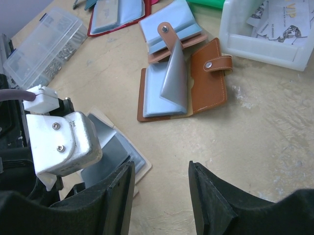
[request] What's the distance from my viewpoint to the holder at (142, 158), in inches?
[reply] Its depth is about 12.8in.
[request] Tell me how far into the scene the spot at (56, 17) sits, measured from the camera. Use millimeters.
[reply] About 524mm from the camera.
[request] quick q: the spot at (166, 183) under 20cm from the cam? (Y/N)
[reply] N
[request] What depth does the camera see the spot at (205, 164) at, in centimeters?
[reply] The camera is 29.4cm from the spot at (205, 164).
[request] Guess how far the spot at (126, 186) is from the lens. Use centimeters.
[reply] Roughly 11.5cm from the viewpoint.
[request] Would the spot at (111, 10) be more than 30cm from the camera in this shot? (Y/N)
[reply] Y
